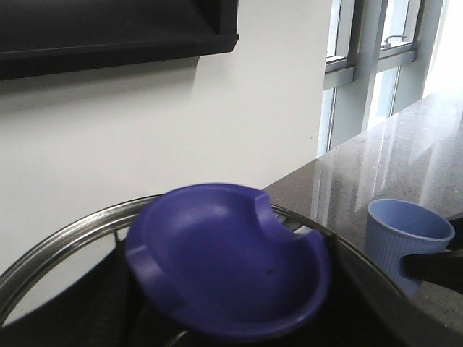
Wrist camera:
If each half of the frame held a separate inventory, which half's inventory, right or left, would contain the pale blue ribbed cup?
=> Right
Supposing the image were spun a quarter turn twice, would the purple curved lid lie to the left or right of the pale blue ribbed cup?
=> Right
